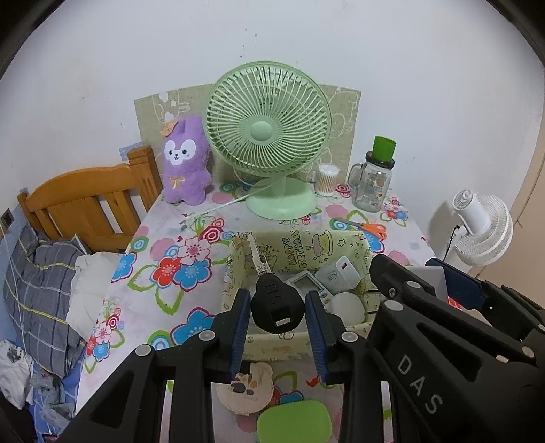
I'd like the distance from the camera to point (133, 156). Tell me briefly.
The camera is separated from point (133, 156) by 19.2 inches.
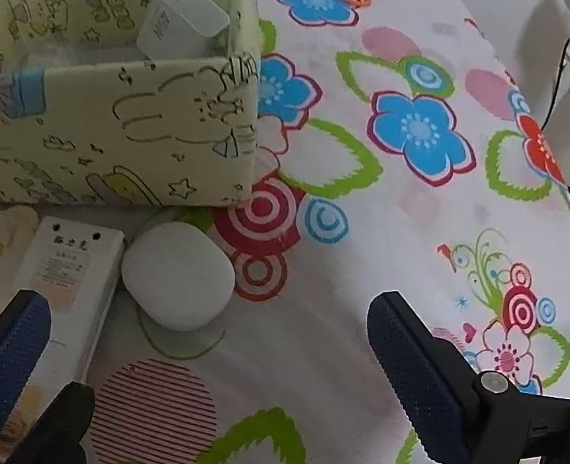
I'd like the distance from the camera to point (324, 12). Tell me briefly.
The camera is separated from point (324, 12) by 13.0 inches.
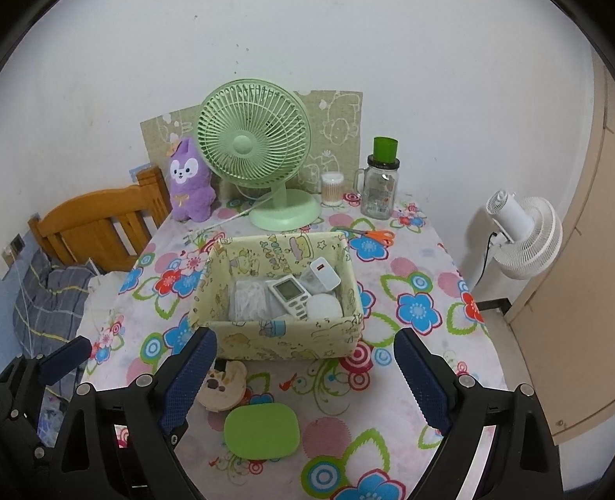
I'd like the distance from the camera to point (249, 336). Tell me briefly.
The camera is separated from point (249, 336) by 9.5 inches.
